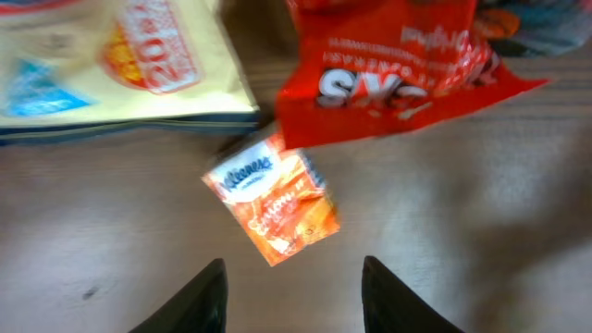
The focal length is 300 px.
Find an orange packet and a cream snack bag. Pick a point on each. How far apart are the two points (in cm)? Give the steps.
Orange packet: at (265, 181), depth ≈ 16.4 cm
Cream snack bag: at (161, 75), depth ≈ 12.8 cm
Offset across the image ≈ 6.3 cm
Depth offset = 16.4 - 12.8 = 3.6 cm
Distance = √(offset across the image² + depth offset²) = √(6.3² + 3.6²) = 7.3 cm
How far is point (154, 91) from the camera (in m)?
0.13
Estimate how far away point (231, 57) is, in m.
0.14
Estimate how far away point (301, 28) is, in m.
0.15
